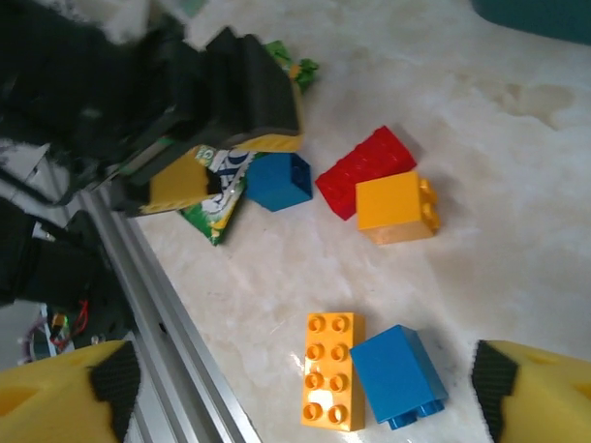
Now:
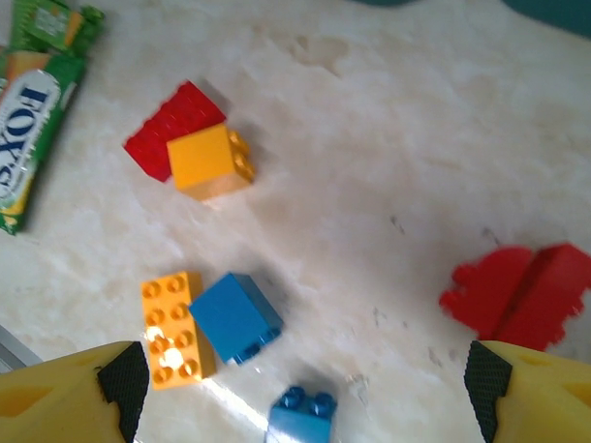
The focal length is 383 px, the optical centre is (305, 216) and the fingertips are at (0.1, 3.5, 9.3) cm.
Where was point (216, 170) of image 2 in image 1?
[400, 215]
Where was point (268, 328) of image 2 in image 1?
[432, 398]
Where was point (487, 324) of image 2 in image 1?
out of view
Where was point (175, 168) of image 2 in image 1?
[360, 209]
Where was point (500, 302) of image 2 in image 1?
out of view
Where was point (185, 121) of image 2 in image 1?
[376, 164]
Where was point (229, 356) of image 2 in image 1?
[384, 417]
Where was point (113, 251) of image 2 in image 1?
[288, 276]
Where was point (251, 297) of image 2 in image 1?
[417, 357]
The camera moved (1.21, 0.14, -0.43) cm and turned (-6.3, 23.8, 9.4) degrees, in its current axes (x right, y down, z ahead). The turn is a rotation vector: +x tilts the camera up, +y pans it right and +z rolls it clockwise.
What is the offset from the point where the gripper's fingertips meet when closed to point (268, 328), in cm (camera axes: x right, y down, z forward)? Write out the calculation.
Match in image 1: (432, 398)
Lens distortion: small, but the point shifts too little to triangulate reliably
Depth ≈ 20.0 cm
Right of the camera = (x - centre x) · depth / focal length = (268 - 305) · 20.0 / 383 = -1.9 cm
Down from the camera = (y - centre y) · depth / focal length = (328 - 216) · 20.0 / 383 = 5.8 cm
From the fingertips = (right, down, depth) - fingertips = (-1.9, 5.8, 20.0) - (0.1, 3.5, 9.3) = (-2.0, 2.3, 10.7) cm
If I closed now, would that point be between the fingertips? no
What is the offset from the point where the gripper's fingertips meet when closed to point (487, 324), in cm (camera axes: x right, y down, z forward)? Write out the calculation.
Match in image 1: out of view, so can't triangulate
Depth ≈ 18.0 cm
Right of the camera = (x - centre x) · depth / focal length = (487 - 305) · 18.0 / 383 = 8.6 cm
Down from the camera = (y - centre y) · depth / focal length = (324 - 216) · 18.0 / 383 = 5.1 cm
From the fingertips = (right, down, depth) - fingertips = (8.6, 5.1, 18.0) - (0.1, 3.5, 9.3) = (8.5, 1.6, 8.7) cm
If I closed now, would that point be between the fingertips? no
